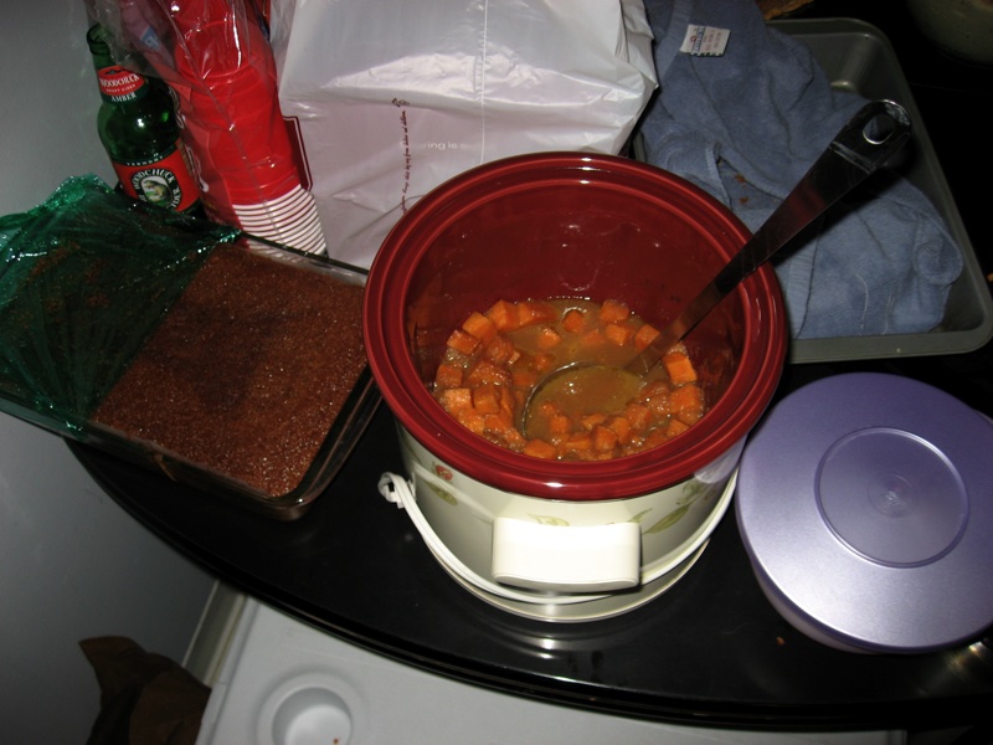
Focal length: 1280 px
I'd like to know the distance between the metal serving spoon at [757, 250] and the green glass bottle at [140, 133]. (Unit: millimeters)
489 mm.

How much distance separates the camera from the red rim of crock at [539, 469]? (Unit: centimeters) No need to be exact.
74 cm.

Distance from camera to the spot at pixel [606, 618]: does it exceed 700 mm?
Yes.

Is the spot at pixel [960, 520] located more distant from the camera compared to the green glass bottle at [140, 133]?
No.

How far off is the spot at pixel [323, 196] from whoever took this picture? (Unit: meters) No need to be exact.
1.02 m.

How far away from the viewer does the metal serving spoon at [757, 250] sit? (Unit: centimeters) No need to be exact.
78 cm.

